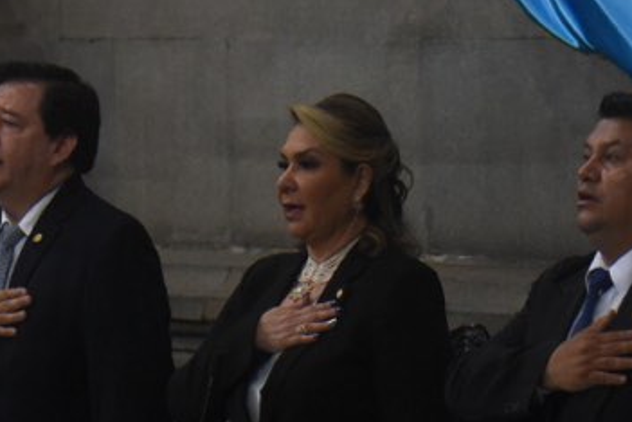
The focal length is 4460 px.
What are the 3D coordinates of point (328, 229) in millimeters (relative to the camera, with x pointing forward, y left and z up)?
(9203, -26, -39)

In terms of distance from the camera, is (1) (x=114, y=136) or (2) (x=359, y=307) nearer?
(2) (x=359, y=307)

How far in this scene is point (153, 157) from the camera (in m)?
12.8

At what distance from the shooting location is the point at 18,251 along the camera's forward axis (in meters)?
9.95

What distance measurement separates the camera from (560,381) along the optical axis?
8.43 meters

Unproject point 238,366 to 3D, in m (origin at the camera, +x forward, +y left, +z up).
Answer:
(9.08, 0.16, -0.32)

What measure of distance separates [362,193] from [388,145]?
0.11m

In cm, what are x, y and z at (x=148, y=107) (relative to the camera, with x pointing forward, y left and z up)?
(1280, 48, 30)

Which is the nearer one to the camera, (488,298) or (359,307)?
(359,307)

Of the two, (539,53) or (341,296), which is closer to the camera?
(341,296)

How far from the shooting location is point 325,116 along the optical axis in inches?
361

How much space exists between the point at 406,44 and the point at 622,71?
897 millimetres

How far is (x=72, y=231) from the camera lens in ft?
32.3

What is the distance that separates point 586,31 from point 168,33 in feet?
6.41

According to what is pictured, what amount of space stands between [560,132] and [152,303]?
2.09 meters

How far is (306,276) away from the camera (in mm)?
9295

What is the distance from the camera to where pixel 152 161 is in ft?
42.1

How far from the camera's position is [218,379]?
9.09m

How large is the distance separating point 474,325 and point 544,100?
5.87 ft

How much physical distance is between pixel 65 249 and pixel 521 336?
1314mm

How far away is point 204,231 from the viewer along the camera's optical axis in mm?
12680
